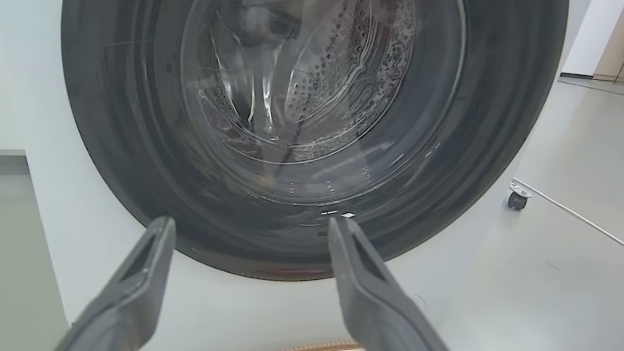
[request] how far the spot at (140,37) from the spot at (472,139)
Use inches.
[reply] 14.9 in or so.
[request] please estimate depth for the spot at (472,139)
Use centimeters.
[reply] Maybe 49.3 cm.
